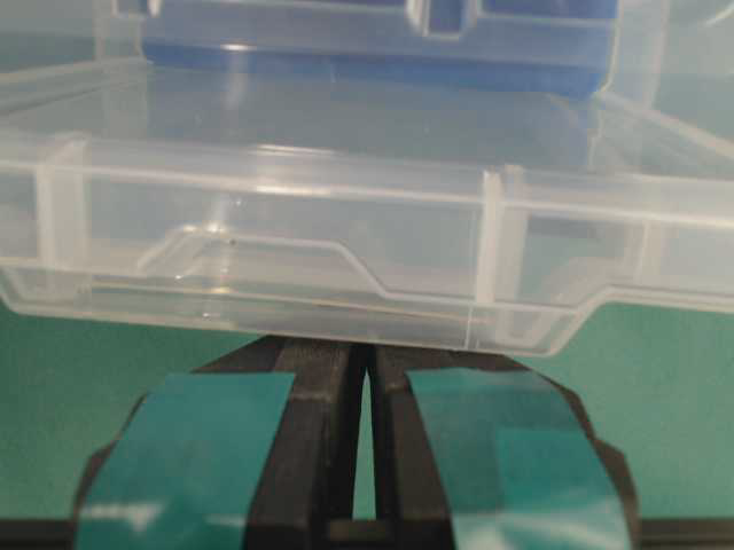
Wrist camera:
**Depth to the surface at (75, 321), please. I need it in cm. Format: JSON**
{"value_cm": 29.6}

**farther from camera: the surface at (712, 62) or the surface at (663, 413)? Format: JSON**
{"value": "surface at (663, 413)"}

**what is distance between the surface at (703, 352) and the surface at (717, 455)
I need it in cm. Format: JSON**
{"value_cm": 4.5}

